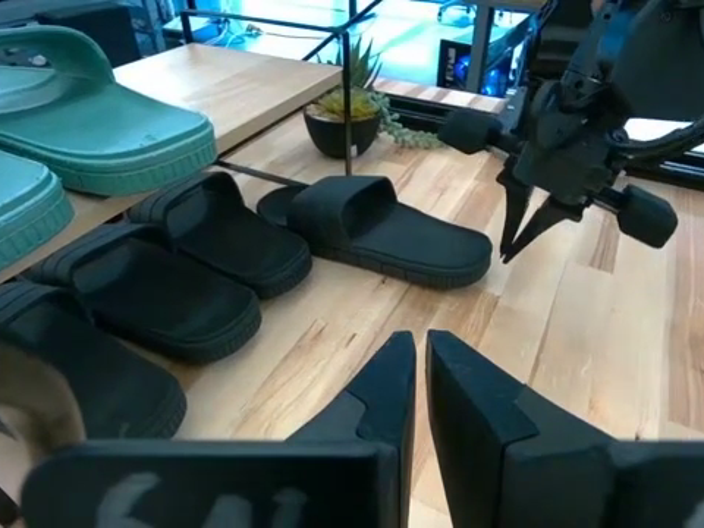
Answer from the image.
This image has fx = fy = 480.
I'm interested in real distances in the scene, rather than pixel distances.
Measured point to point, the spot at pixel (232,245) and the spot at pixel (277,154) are 24 cm apart.
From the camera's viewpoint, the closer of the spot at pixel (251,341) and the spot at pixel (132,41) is the spot at pixel (251,341).
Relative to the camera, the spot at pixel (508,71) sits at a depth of 234 cm.
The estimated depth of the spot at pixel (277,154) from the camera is 65 cm.
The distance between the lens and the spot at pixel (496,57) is 208 cm.
